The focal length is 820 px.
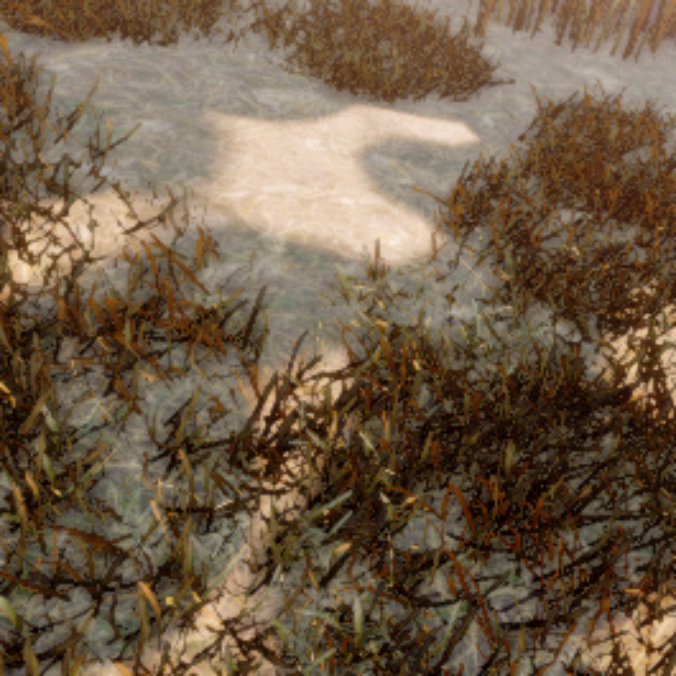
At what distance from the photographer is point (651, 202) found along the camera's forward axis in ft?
22.5

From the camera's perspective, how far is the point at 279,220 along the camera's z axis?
648 cm

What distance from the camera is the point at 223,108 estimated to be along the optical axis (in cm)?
781

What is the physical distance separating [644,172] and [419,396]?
4000 mm

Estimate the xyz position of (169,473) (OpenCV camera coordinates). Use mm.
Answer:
(-789, 659, 4491)

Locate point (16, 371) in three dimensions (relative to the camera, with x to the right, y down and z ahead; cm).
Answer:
(-155, 14, 463)

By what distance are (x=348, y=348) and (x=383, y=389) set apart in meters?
0.46

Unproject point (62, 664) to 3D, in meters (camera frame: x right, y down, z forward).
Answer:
(-0.97, 1.20, 3.48)

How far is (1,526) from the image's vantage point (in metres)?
4.09

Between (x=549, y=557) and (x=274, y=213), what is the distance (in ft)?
11.5

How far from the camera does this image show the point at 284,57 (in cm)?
897

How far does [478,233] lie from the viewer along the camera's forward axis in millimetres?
6719

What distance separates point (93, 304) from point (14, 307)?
0.41 metres

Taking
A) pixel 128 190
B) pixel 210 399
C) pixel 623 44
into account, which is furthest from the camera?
pixel 623 44

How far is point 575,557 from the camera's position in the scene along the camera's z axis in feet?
14.0

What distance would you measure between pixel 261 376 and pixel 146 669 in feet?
6.07

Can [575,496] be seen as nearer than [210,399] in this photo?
Yes

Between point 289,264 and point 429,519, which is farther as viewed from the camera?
point 289,264

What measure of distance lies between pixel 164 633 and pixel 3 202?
3595mm

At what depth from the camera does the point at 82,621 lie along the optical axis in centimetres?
393

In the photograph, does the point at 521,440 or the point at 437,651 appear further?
the point at 521,440

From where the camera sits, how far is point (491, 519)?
4.42m

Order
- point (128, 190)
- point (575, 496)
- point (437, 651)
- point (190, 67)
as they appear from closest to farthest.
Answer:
1. point (437, 651)
2. point (575, 496)
3. point (128, 190)
4. point (190, 67)
